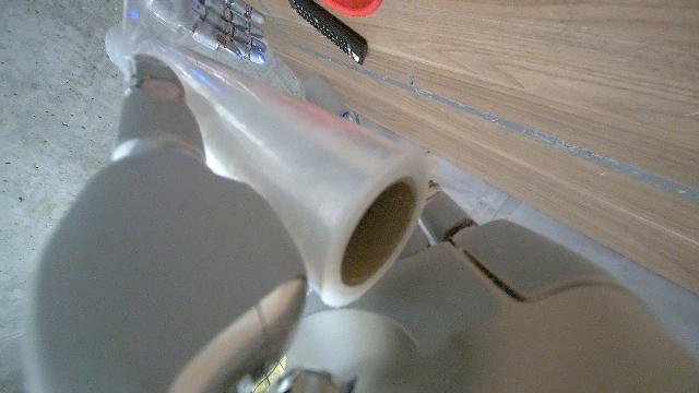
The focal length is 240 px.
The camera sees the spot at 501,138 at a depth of 38 cm.
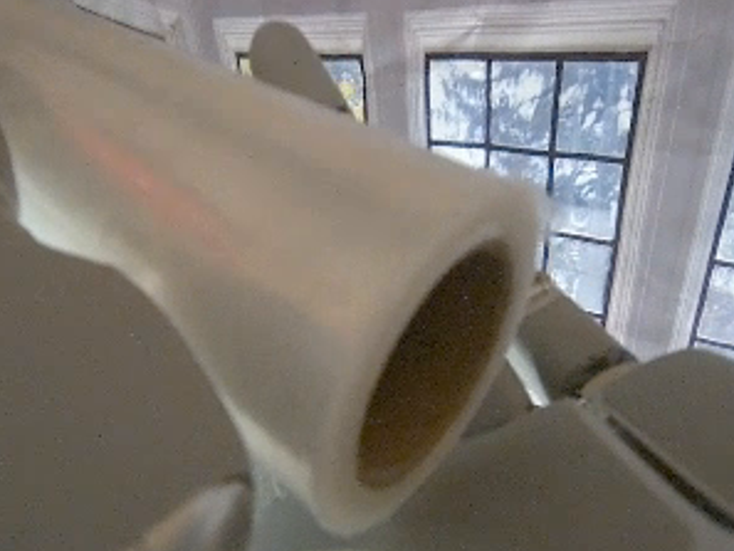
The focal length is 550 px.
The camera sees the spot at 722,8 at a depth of 36 cm.
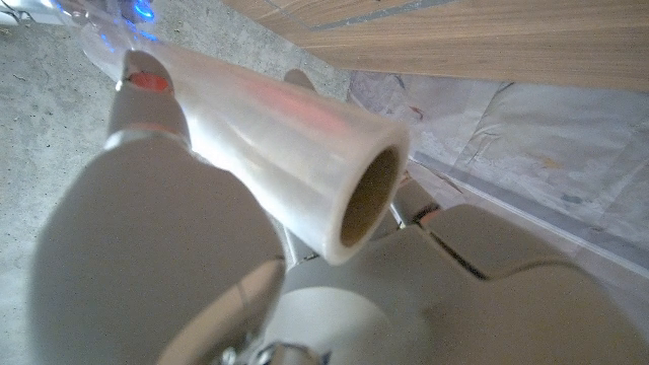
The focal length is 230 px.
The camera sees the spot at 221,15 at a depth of 65 cm.
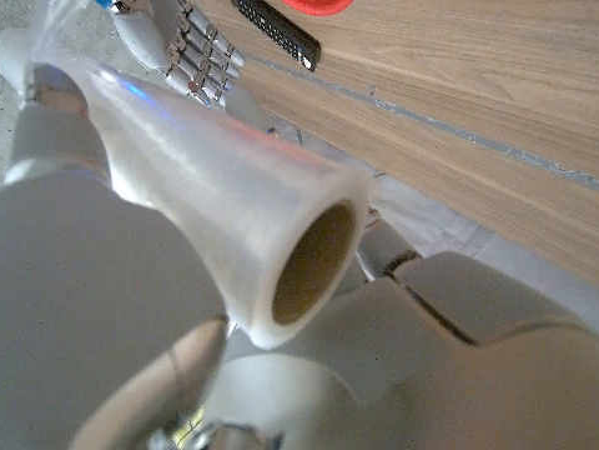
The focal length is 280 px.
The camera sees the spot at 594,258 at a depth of 43 cm.
